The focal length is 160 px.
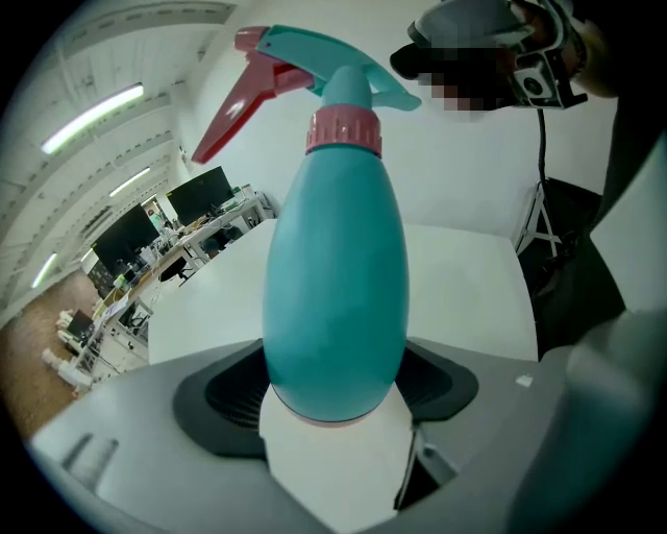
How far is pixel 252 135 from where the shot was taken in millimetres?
1125

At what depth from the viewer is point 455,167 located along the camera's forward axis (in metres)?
0.623

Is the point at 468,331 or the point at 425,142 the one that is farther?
the point at 425,142

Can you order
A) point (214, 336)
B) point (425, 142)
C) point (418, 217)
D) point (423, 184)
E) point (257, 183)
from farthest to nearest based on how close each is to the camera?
point (257, 183), point (418, 217), point (423, 184), point (425, 142), point (214, 336)

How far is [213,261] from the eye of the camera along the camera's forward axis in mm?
484

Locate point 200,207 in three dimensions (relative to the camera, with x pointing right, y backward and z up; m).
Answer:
(-1.251, -1.179, 0.536)

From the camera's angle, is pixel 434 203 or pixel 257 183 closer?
pixel 434 203

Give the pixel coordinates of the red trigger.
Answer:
(241, 102)

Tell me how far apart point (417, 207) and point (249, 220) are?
181.3cm

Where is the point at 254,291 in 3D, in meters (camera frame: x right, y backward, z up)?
(-0.161, -0.303, -0.058)

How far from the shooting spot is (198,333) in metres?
0.246

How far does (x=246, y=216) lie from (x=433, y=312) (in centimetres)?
208.7

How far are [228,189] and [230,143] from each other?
591 millimetres

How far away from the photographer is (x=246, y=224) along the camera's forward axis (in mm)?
1882

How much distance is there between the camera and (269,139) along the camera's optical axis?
1.086 m

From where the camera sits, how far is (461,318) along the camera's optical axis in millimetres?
155

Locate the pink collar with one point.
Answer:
(344,130)

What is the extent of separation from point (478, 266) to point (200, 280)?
685 mm

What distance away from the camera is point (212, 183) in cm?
120.9
